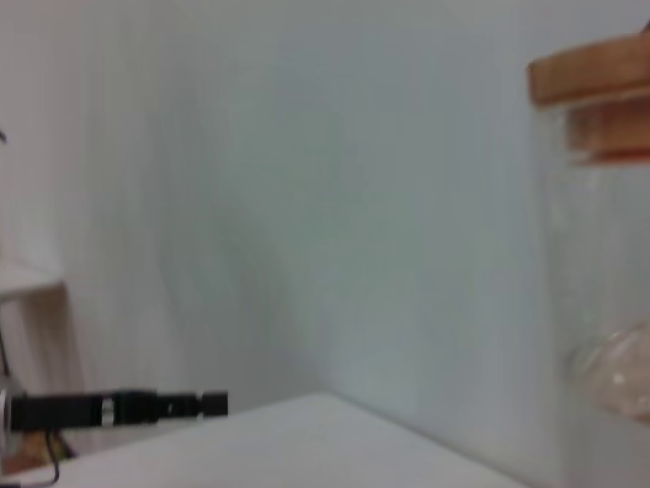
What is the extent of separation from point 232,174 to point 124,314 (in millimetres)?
594

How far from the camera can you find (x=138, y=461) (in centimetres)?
78.5

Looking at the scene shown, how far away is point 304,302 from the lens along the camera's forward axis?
0.930 metres

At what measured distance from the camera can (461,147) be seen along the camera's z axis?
667mm

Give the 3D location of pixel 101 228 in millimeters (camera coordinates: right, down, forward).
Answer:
(-457, -31, 1531)

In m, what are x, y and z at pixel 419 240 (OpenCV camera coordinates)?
(0.093, -0.003, 0.732)

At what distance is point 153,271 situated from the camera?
1337 millimetres

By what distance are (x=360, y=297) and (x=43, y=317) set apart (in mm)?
1457

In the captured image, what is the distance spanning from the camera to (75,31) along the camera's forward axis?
1.460 meters

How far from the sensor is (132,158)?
1.333m

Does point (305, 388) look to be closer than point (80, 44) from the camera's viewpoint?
Yes

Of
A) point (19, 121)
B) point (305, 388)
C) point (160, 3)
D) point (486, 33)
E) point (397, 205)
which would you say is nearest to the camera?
point (486, 33)

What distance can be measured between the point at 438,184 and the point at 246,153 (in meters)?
0.368

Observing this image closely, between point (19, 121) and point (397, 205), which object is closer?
point (397, 205)

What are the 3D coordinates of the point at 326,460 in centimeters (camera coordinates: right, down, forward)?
(0.2, 21.6, 74.6)

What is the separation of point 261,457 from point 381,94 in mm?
389

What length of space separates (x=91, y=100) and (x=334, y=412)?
885 millimetres

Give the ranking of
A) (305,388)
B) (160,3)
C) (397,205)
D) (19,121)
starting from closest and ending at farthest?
1. (397,205)
2. (305,388)
3. (160,3)
4. (19,121)

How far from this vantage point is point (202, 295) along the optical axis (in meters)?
1.181

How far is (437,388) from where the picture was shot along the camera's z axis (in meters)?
0.744

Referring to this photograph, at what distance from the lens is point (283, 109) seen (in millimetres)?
896

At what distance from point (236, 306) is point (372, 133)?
422 millimetres
